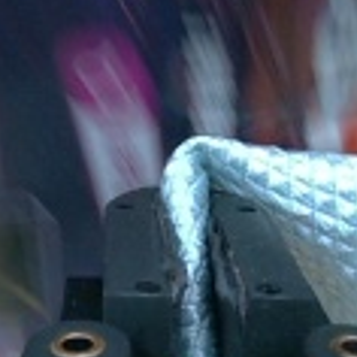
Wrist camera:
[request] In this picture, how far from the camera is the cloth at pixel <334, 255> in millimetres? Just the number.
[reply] 98
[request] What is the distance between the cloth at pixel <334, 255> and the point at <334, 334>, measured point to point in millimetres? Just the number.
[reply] 26
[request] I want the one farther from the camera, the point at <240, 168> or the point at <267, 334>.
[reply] point at <240, 168>
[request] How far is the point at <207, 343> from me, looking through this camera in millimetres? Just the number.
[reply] 87
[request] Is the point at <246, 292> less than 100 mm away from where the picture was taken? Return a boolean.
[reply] true
